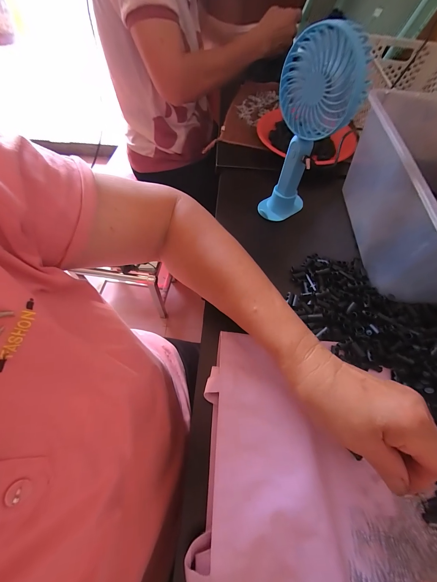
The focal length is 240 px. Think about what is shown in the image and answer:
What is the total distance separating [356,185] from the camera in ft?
1.389

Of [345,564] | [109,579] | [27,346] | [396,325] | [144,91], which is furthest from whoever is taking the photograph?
[144,91]

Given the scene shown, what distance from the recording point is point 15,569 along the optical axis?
130 mm

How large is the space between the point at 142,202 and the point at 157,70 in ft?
1.772

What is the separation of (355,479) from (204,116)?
3.025ft

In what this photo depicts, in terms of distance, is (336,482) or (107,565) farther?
(336,482)

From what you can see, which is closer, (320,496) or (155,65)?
(320,496)

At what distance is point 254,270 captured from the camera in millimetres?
252

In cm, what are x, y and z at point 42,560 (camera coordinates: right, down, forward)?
(-10.2, 15.6, 14.0)

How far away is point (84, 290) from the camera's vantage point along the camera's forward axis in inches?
9.52

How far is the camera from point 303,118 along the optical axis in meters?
0.307

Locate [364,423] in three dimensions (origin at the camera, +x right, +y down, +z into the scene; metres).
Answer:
(0.104, 0.095, 0.174)

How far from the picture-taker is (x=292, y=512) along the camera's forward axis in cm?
20.7

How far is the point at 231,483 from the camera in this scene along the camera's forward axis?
0.215 m

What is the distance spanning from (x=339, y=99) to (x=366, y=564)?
444 mm

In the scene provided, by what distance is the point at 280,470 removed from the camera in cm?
22.1

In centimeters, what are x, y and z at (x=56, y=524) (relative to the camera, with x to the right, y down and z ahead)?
(-10.1, 14.6, 15.2)

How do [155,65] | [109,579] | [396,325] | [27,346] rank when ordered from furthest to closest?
[155,65], [396,325], [109,579], [27,346]

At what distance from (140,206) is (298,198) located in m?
0.294

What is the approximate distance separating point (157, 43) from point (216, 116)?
33.6 cm

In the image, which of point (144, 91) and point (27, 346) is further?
point (144, 91)

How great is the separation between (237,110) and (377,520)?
0.732m

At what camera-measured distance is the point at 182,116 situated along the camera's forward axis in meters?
0.687
